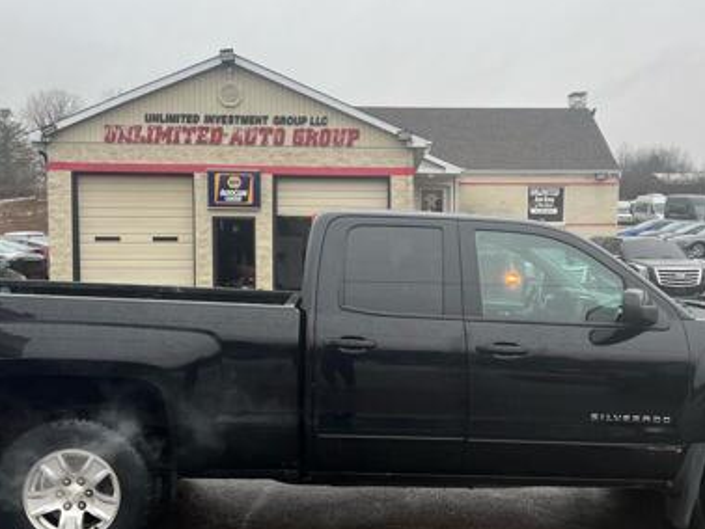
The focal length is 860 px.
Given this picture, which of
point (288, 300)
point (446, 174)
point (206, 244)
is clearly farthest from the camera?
point (446, 174)

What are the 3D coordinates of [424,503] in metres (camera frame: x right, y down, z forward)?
(0.49, 1.62, 5.69)

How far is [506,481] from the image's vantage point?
4532mm

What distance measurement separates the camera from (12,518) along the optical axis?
445 centimetres

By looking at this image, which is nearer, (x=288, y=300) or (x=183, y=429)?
(x=183, y=429)

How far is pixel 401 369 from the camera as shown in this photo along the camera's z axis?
4447 mm

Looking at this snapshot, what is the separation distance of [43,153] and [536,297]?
759 inches

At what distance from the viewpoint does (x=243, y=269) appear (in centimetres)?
2206

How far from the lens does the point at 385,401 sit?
4447 mm

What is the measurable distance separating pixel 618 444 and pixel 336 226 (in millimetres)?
1931

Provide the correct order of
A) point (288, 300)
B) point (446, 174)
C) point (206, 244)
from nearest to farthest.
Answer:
point (288, 300), point (206, 244), point (446, 174)

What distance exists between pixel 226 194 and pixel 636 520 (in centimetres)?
1721

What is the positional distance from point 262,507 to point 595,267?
2.70m

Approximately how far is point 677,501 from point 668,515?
18 centimetres

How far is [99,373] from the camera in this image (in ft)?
14.6

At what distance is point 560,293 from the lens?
4584mm

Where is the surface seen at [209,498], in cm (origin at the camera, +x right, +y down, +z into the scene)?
(-99, 162, 586)

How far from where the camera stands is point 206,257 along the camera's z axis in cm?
2159

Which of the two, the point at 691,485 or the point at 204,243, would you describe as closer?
the point at 691,485

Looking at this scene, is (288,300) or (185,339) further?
(288,300)

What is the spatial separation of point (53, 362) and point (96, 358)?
0.75 feet

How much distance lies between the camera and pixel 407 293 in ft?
15.1

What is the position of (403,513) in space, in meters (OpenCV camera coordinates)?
(0.34, 1.63, 5.49)
